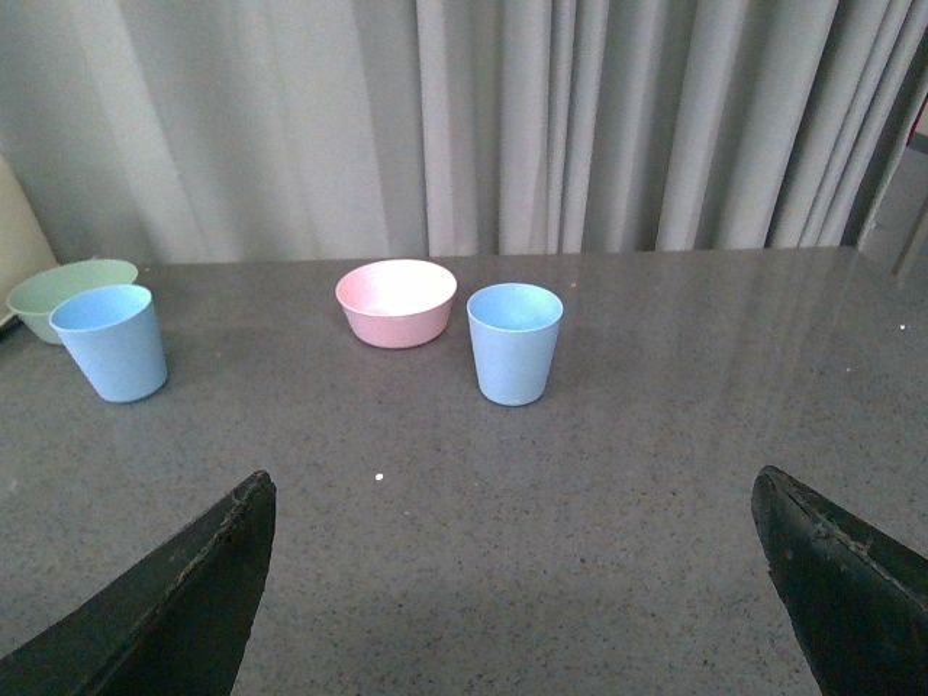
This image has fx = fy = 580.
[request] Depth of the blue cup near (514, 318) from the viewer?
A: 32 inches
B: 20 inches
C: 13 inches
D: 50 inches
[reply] B
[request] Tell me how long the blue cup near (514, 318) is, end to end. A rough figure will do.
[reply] 4 inches
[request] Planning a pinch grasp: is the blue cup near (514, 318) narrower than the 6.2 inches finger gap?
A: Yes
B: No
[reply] A
